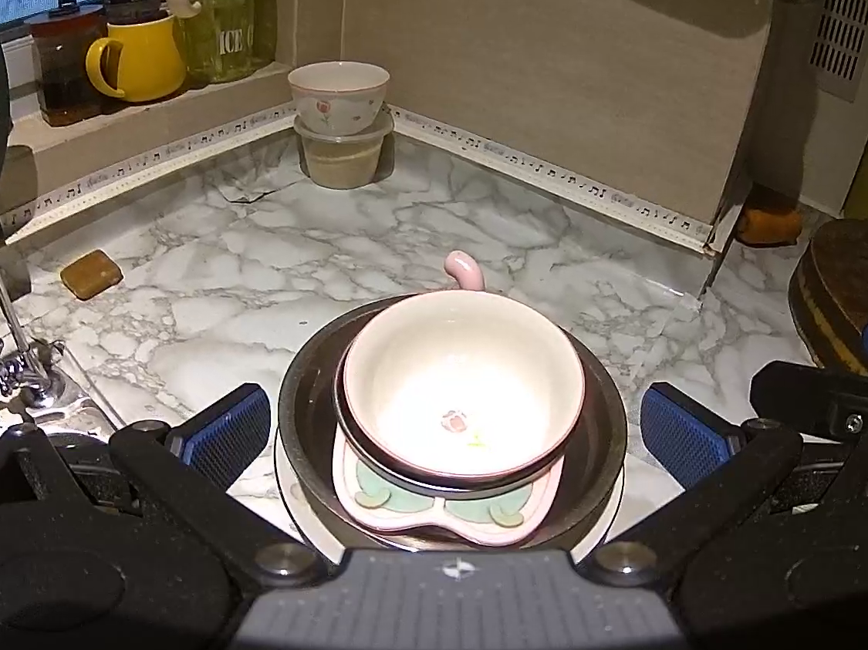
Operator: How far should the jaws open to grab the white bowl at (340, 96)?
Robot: 10 centimetres.
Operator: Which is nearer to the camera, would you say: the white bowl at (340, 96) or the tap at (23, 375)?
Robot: The tap.
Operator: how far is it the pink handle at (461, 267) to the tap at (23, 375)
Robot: 34 centimetres.
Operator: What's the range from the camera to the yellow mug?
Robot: 49 centimetres.
